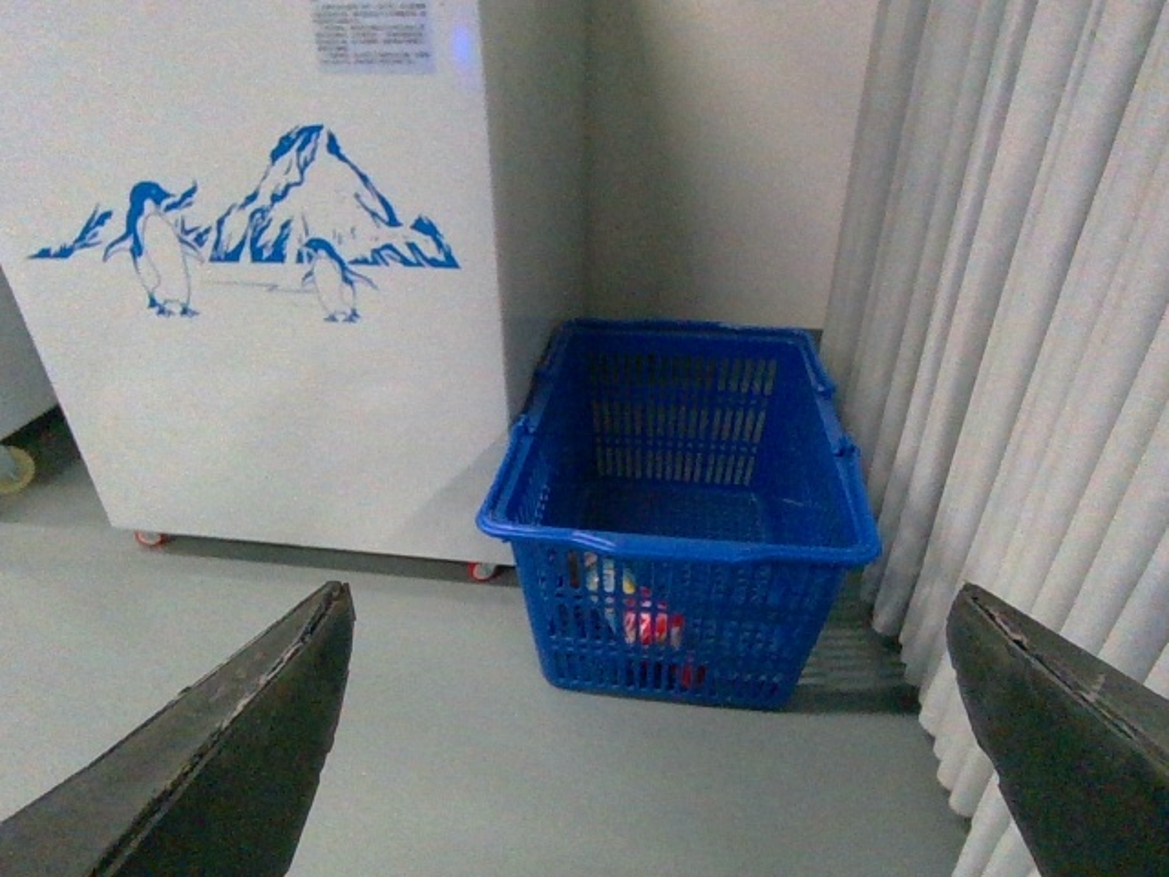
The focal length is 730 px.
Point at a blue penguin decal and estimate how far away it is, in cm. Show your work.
Location: (156, 245)
Endpoints: (110, 243), (199, 252)
Size in the image = sqrt((199 - 110)**2 + (252 - 243)**2) = 89 px
Actual size ~ 8.7 cm
Distance from the camera = focal length * actual size / size in the image = 730 * 8.7 / 89 = 71.4 cm
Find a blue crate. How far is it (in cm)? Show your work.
Location: (663, 574)
Endpoints: (486, 498), (874, 526)
Size in the image = sqrt((874 - 486)**2 + (526 - 498)**2) = 389 px
Actual size ~ 33.7 cm
Distance from the camera = focal length * actual size / size in the image = 730 * 33.7 / 389 = 63.2 cm
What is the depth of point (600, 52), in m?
0.88
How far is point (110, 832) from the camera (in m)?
0.06
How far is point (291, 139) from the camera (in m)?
0.61
